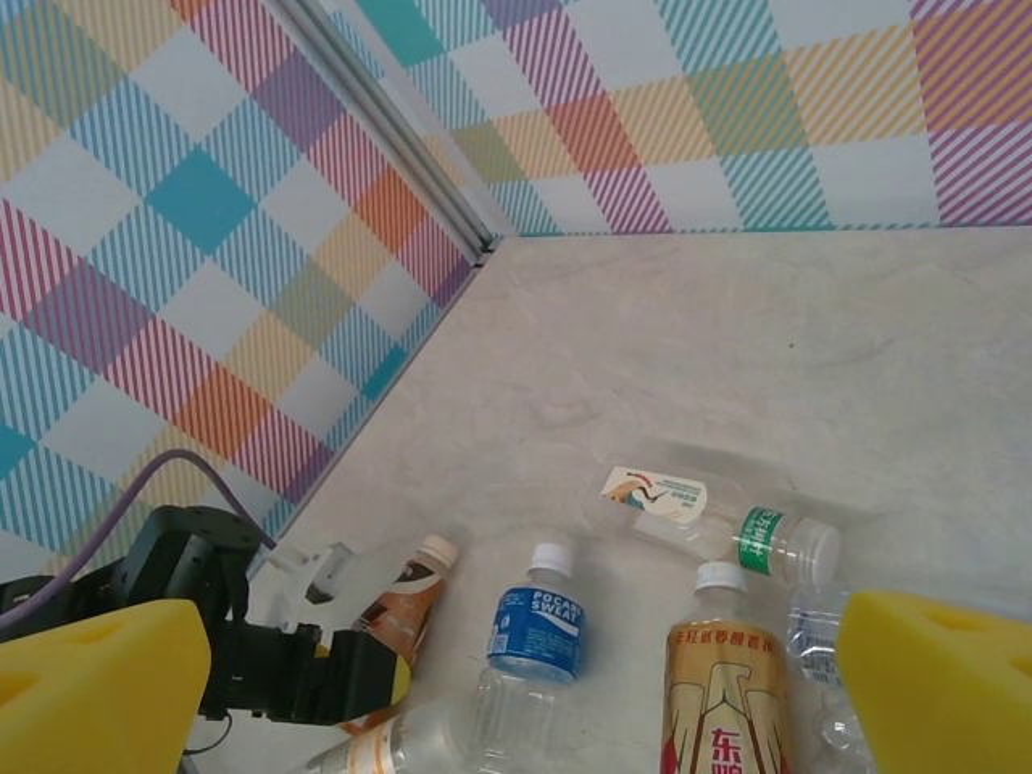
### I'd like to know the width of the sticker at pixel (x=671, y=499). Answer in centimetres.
~3 cm

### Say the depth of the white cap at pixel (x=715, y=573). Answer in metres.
~0.39 m

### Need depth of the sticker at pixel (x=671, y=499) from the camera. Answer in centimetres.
~42 cm

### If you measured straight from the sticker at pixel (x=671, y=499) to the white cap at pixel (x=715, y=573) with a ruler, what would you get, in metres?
~0.05 m

